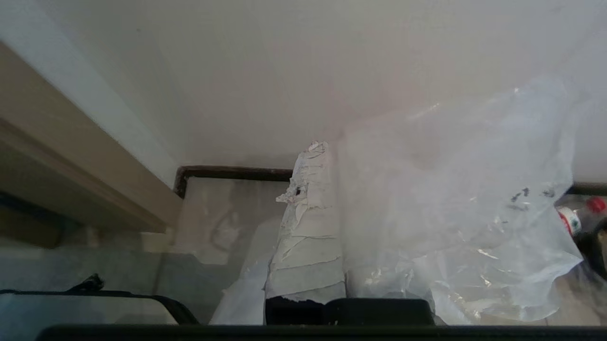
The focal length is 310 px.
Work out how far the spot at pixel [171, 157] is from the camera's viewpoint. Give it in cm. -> 71.7 cm
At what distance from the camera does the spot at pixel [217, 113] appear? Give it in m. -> 0.557 m
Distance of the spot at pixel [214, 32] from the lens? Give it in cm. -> 39.5 cm
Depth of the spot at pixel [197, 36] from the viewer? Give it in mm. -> 401 mm
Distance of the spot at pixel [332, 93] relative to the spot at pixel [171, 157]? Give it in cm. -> 43.2 cm
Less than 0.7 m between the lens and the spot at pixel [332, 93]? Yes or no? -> yes
